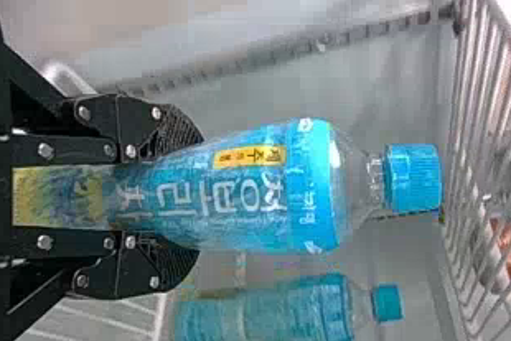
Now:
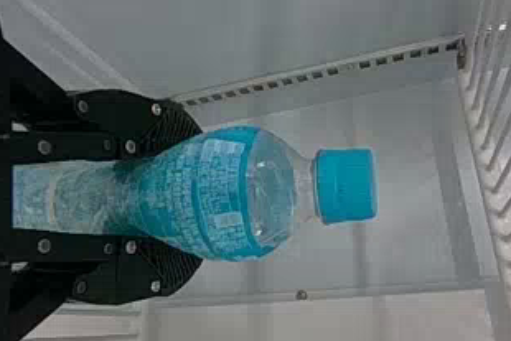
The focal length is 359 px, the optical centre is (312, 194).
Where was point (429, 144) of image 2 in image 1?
[423, 269]
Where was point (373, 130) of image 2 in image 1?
[386, 259]
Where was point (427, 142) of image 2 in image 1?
[422, 268]
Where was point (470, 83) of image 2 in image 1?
[447, 232]
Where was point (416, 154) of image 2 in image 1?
[415, 276]
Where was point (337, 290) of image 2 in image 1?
out of view
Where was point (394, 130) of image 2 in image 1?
[400, 260]
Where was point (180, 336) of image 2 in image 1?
out of view
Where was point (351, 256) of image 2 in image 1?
out of view
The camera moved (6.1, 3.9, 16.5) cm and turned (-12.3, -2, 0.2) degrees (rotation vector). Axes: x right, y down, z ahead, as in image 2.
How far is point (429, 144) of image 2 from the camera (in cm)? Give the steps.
In image 1: (423, 269)
Lens distortion: small
With the camera's turn undone = (423, 269) rotated by (12.3, 2, -0.2) degrees = (435, 191)
Parallax in y = 191 - 144 = 47 px
Pixels from centre = 191 - 194 = -3 px
Depth = (focal length * move down - pixels from centre * move ahead) / parallax = (359 * 3.9 - (-3) * 16.5) / 47 = (1400.1 - (-49.5)) / 47 = 1449.6 / 47 = 30.8 cm
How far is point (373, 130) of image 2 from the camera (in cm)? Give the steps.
In image 1: (386, 259)
Lens distortion: small
With the camera's turn undone = (386, 259) rotated by (12.3, 2, -0.2) degrees = (398, 181)
Parallax in y = 181 - 130 = 51 px
Pixels from centre = 181 - 194 = -13 px
Depth = (focal length * move down - pixels from centre * move ahead) / parallax = (359 * 3.9 - (-13) * 16.5) / 51 = (1400.1 - (-214.5)) / 51 = 1614.6 / 51 = 31.7 cm
